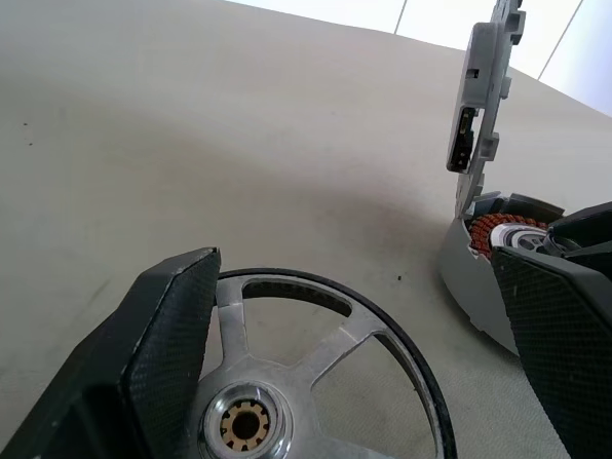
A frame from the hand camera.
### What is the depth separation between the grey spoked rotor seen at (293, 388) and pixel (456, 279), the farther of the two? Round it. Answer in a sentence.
The additional distance from the camera to pixel (456, 279), beyond the grey spoked rotor seen at (293, 388), is 3 in.

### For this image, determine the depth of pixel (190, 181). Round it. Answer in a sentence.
From the viewpoint of this photo, pixel (190, 181) is 8 in away.

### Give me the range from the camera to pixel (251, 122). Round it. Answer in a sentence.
Seen from the camera, pixel (251, 122) lies at a depth of 11 in.

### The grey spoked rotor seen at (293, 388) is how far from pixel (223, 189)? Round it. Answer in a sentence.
The distance of pixel (223, 189) from the grey spoked rotor seen at (293, 388) is about 5 in.

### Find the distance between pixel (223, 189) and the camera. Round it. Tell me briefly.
Measured from the camera, pixel (223, 189) is 8 in away.

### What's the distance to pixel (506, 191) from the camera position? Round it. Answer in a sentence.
The estimated depth of pixel (506, 191) from the camera is 11 in.

